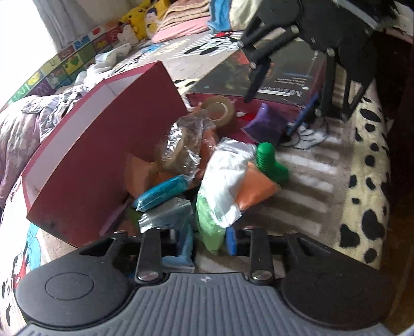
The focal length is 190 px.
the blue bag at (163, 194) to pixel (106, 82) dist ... 13.3 inches.
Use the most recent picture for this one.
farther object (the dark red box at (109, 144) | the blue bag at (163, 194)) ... The dark red box.
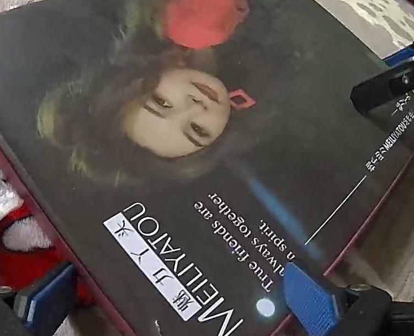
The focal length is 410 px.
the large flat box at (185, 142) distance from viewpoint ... 7.2 inches.
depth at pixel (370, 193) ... 8.2 inches.
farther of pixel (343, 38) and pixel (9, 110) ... Pixel (343, 38).
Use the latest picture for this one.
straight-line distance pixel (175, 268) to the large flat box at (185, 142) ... 2.4 inches.
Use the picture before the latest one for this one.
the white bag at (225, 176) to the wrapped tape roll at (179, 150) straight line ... 2.4 inches.
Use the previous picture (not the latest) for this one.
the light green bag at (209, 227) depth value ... 5.5 inches.
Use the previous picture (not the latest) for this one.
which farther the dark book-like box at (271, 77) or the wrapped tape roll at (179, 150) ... The dark book-like box.
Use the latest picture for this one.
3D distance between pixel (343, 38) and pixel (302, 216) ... 7.0 inches.
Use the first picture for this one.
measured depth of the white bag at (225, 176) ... 5.9 inches.
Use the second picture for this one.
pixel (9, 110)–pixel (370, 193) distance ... 7.1 inches.
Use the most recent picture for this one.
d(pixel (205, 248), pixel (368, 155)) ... 4.8 inches.
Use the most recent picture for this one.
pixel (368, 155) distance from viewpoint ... 8.9 inches.
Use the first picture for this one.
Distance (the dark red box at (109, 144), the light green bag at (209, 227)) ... 6.3 inches.
